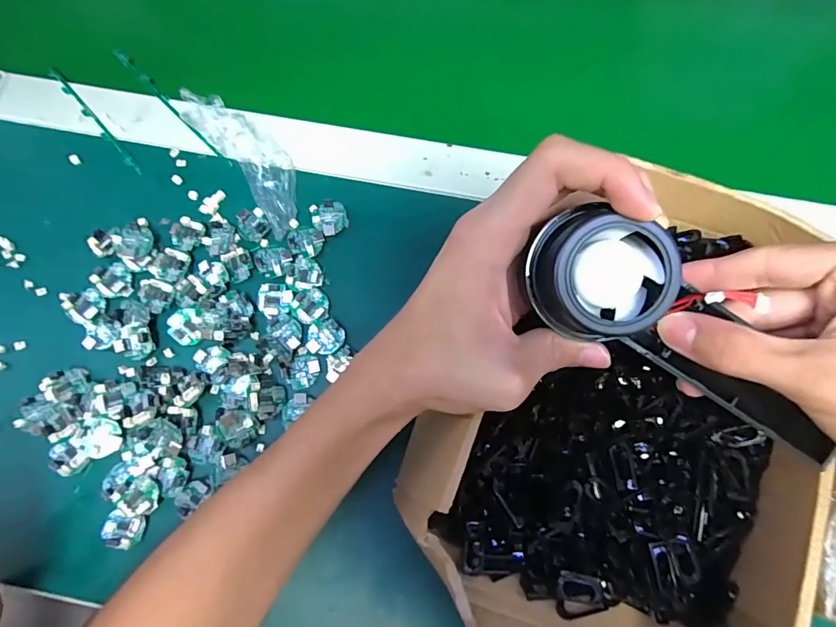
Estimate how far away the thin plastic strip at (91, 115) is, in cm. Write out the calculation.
Endpoints: (50, 69), (141, 175)
Physical size ≈ 10.6 cm
Size in pixels = √((141 - 50)² + (175 - 69)²) = 140 px
Focal length ≈ 460 px
Depth = focal length × physical size / size in pixels = 460 × 10.6 / 140 = 34.8 cm
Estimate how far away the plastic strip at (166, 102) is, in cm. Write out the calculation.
Endpoints: (115, 51), (232, 163)
Physical size ≈ 12.3 cm
Size in pixels = √((232 - 115)² + (163 - 51)²) = 162 px
Depth = focal length × physical size / size in pixels = 460 × 12.3 / 162 = 34.9 cm
